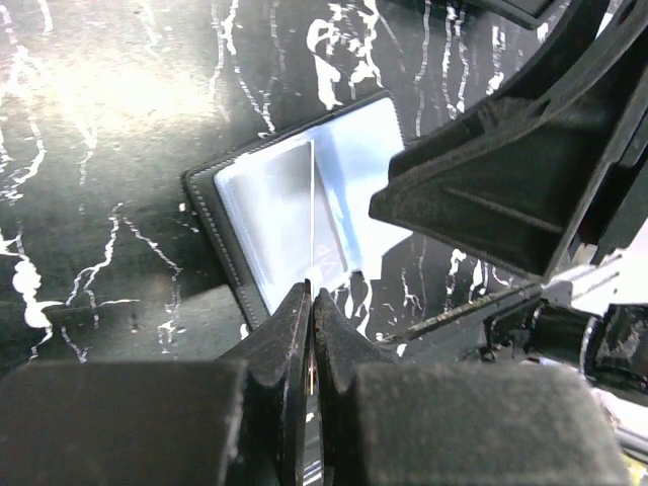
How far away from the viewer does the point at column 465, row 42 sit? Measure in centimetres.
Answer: 31.5 centimetres.
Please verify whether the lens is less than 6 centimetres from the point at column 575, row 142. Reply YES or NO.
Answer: NO.
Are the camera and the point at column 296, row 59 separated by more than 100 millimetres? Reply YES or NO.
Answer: YES.
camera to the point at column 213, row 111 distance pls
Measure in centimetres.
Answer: 19.8 centimetres.
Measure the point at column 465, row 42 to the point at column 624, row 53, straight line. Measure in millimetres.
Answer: 220 millimetres.
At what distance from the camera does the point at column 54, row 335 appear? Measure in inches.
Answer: 6.6 inches.
